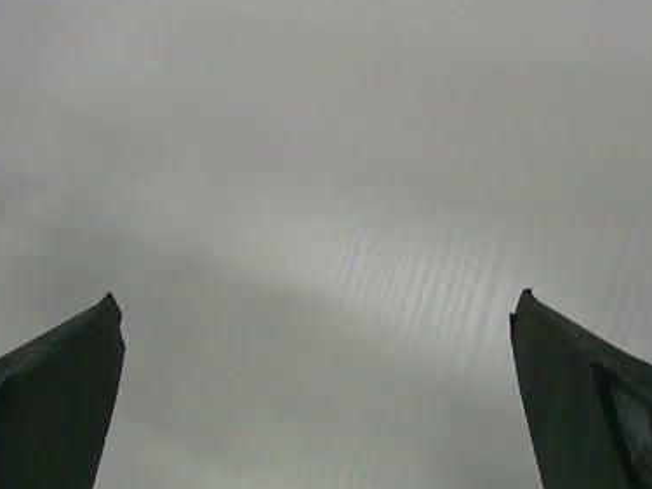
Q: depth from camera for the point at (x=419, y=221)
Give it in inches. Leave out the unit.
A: 12.6
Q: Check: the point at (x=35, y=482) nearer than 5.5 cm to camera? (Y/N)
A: N
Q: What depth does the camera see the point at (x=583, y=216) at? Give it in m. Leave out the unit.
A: 0.289
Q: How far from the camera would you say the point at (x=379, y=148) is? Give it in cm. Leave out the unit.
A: 33.7
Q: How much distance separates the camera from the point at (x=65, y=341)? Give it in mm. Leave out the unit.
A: 125
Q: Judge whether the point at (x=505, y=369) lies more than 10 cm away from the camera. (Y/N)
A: Y
